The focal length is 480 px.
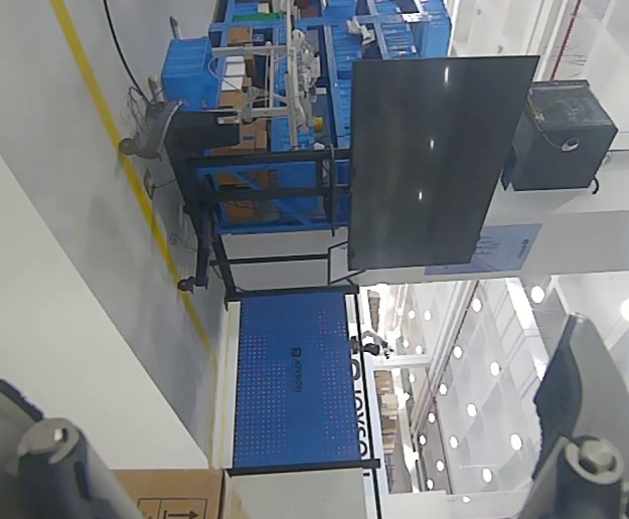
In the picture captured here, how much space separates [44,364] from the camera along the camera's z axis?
1.329ft

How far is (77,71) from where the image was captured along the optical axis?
6.066 ft

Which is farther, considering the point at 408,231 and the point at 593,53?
the point at 593,53

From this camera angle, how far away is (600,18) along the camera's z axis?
4.907 metres

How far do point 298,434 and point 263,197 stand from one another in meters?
1.629

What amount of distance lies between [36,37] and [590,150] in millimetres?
3250

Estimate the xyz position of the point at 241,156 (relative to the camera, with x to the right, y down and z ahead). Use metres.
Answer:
(-0.399, -0.558, 2.696)

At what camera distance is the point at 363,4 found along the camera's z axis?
4307 millimetres

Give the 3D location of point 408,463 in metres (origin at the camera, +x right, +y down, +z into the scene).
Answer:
(1.113, 2.424, 5.520)

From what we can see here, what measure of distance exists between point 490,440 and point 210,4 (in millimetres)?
5454

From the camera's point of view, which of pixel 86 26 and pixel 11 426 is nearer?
pixel 11 426

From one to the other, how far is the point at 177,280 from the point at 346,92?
1.703 m

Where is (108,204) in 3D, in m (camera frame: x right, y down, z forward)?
(-0.836, -0.221, 2.002)

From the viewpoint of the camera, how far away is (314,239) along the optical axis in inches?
138.38

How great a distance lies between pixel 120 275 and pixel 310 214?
1.491 meters

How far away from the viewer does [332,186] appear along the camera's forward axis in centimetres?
272.7

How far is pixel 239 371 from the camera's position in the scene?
3.624 meters

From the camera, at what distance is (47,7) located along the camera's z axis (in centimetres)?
166.7

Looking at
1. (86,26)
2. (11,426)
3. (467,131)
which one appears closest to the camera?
(11,426)

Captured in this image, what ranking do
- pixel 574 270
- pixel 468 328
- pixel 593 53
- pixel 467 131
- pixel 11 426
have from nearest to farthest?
1. pixel 11 426
2. pixel 467 131
3. pixel 574 270
4. pixel 593 53
5. pixel 468 328

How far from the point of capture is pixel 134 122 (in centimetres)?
236.6

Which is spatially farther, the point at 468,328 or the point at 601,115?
the point at 468,328

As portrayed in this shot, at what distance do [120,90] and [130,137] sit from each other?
8.05 inches
